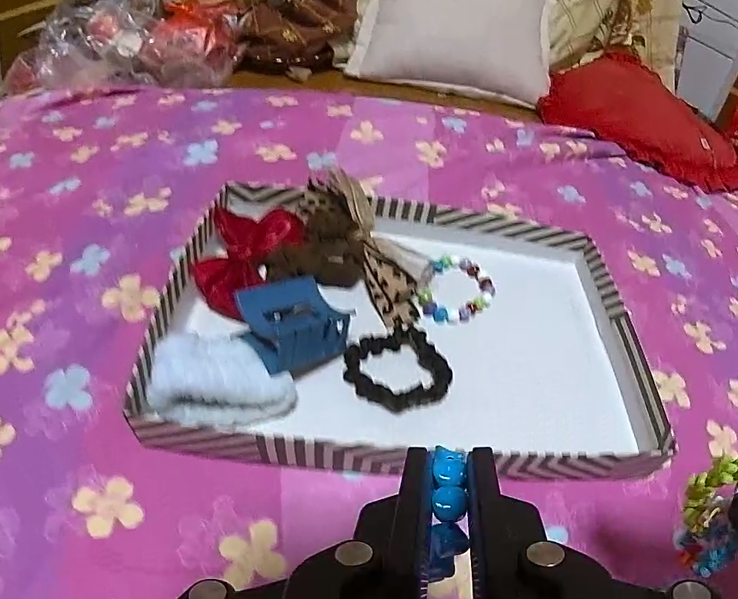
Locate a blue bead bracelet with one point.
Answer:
(449, 502)

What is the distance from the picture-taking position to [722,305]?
41.4 centimetres

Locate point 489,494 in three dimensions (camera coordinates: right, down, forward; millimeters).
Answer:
(26, 43, 95)

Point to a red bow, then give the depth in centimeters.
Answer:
(248,254), 34.5 centimeters

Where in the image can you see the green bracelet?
(709, 493)

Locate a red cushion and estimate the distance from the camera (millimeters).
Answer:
(636, 124), 692 millimeters

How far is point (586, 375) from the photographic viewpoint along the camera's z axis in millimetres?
322

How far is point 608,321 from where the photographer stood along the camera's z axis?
0.345 metres

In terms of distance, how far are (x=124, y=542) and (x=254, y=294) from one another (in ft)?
0.536

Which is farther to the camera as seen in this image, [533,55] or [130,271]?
[533,55]

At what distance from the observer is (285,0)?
74.8 centimetres

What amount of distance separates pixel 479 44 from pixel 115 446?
2.901 feet

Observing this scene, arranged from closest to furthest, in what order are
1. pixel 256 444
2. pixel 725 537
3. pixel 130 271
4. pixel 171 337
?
pixel 725 537
pixel 256 444
pixel 171 337
pixel 130 271

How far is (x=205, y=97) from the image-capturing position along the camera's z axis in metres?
0.626

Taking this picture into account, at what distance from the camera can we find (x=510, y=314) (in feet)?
1.173

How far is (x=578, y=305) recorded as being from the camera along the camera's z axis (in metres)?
0.376

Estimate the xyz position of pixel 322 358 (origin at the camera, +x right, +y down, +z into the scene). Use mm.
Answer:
(-30, 38, 306)

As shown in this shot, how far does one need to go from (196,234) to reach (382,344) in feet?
0.519

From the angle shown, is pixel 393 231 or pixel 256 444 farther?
pixel 393 231

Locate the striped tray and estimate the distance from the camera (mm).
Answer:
[375, 448], 228 mm

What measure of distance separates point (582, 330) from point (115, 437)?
1.156ft

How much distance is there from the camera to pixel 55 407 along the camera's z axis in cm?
25.8

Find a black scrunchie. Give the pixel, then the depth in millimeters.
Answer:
(398, 371), 308 millimeters
